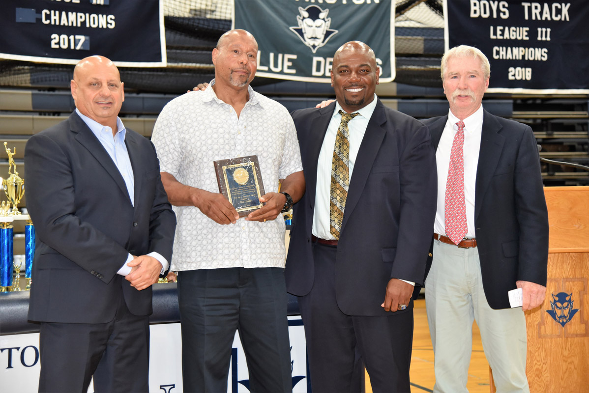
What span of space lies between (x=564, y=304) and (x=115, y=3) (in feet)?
13.2

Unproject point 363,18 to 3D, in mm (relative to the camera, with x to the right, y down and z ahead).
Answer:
(628, -1617, 5008)

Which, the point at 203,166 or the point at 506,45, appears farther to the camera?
the point at 506,45

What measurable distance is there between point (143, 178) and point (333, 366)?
1123 millimetres

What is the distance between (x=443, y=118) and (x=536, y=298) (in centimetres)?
93

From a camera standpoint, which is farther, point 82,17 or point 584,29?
point 584,29

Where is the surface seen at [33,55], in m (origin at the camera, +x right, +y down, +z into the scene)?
(-2.12, -1.15, 4.46)

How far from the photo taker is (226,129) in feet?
7.69

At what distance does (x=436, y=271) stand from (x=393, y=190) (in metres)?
0.46

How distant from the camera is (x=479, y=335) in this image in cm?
542

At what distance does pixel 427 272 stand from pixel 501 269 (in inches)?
12.5

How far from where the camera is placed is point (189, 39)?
5.49 meters

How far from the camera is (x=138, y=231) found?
7.08 feet

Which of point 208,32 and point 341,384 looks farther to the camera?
point 208,32

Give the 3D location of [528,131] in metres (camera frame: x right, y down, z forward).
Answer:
(1.04, -0.29, 2.46)

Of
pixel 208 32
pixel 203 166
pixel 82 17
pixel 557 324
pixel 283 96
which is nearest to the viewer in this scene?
pixel 203 166

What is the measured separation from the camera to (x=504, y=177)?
2.41 metres

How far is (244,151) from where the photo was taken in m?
2.35

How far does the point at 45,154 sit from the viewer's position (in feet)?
6.56

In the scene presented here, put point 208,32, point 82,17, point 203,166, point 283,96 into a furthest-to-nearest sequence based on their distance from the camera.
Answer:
1. point 283,96
2. point 208,32
3. point 82,17
4. point 203,166

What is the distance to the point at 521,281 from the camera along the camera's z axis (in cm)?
239

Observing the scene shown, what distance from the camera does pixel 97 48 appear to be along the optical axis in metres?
4.60

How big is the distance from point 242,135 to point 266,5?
9.37ft
